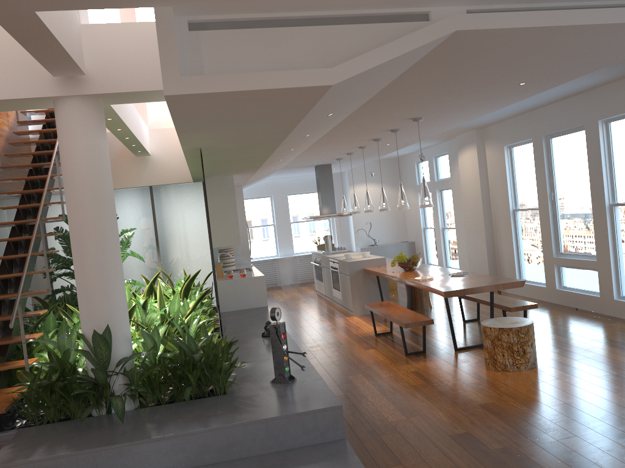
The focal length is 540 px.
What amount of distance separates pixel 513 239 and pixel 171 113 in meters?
6.62

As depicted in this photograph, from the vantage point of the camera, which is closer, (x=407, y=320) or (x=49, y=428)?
(x=49, y=428)

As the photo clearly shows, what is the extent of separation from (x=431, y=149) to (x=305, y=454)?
341 inches

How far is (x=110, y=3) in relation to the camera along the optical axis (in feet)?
8.56

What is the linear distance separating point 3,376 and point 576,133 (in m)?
6.77

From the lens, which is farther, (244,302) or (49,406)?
(244,302)

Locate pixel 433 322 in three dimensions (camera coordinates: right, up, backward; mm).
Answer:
(1242, -915, -5576)

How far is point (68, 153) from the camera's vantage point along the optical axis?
12.2 feet

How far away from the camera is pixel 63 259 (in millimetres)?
6713

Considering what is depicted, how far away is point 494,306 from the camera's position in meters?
6.08

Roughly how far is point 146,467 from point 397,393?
86.4 inches

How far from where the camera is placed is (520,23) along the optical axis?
10.1 ft

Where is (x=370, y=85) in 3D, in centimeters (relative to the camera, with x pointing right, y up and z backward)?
(39, 101, -369)

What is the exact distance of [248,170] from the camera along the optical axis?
23.7 ft

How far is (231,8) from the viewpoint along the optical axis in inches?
111

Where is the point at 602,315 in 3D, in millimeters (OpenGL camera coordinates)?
(3500, -992, -6541)

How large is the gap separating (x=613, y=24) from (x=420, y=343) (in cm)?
389

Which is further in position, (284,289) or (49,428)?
(284,289)

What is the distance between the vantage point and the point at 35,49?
3.10m

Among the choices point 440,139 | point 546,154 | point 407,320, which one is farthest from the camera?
point 440,139

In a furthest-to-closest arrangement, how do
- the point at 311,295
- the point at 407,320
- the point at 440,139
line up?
the point at 311,295 > the point at 440,139 > the point at 407,320

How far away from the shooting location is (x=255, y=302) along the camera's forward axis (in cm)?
765

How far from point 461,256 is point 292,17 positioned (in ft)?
26.1
